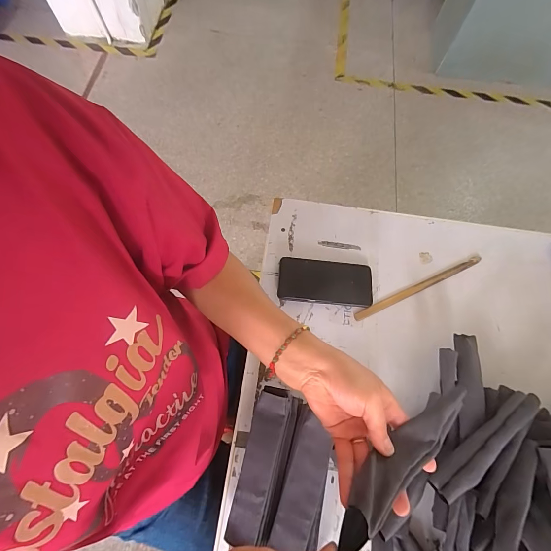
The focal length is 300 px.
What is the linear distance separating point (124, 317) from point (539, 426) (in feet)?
1.85

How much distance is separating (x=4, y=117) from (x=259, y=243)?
1303mm

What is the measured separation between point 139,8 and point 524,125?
92.19 inches

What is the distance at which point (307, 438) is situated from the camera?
41.2 centimetres

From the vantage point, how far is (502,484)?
38.3cm

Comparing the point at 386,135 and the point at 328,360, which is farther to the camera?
the point at 386,135

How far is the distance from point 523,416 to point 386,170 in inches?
55.36

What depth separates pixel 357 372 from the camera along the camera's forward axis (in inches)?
11.93

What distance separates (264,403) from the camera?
0.44 metres

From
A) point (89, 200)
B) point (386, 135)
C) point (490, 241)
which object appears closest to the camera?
point (89, 200)

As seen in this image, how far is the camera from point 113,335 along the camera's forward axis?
0.794 feet

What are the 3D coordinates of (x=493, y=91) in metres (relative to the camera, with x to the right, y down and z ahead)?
(1.387, -1.173, 1.935)

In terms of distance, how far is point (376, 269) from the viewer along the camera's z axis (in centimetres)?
55.9

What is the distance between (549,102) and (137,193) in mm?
2567

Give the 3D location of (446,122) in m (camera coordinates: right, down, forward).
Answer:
(0.996, -0.887, 1.767)

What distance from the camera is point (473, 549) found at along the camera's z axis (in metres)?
0.37

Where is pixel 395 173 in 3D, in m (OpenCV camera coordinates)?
(0.624, -0.534, 1.585)

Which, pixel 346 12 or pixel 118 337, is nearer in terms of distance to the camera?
pixel 118 337

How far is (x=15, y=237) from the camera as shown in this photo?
0.18 metres

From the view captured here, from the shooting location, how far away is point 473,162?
167.2 cm

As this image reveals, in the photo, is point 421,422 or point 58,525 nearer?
point 58,525

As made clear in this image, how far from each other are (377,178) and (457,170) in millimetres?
458

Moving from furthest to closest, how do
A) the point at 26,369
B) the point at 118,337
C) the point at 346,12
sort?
1. the point at 346,12
2. the point at 118,337
3. the point at 26,369
